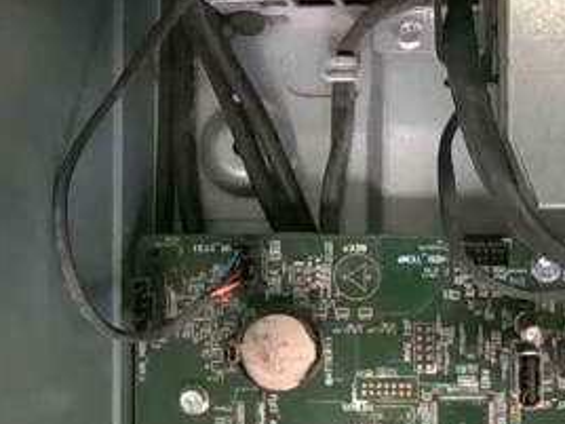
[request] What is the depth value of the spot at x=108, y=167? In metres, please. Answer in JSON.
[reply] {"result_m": 0.223}
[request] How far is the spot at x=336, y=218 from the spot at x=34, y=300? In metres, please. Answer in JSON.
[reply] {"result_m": 0.083}
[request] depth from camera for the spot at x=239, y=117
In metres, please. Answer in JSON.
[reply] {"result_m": 0.237}
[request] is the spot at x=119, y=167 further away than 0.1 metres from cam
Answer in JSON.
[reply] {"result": true}
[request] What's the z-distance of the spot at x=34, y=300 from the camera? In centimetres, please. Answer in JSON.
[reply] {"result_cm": 18.9}
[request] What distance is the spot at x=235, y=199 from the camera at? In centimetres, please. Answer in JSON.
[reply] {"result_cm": 24.7}
